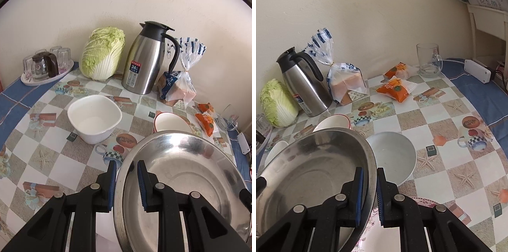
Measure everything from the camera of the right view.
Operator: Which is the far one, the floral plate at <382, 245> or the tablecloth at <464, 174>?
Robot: the tablecloth
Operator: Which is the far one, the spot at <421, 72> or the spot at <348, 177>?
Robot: the spot at <421, 72>
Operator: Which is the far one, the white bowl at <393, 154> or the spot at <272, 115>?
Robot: the spot at <272, 115>
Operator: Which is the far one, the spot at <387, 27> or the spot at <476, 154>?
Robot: the spot at <387, 27>
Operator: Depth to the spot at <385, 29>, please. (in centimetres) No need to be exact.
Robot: approximately 42 cm
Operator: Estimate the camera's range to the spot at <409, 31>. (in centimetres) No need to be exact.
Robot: approximately 43 cm
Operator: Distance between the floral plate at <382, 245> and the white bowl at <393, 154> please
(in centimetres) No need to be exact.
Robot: approximately 17 cm
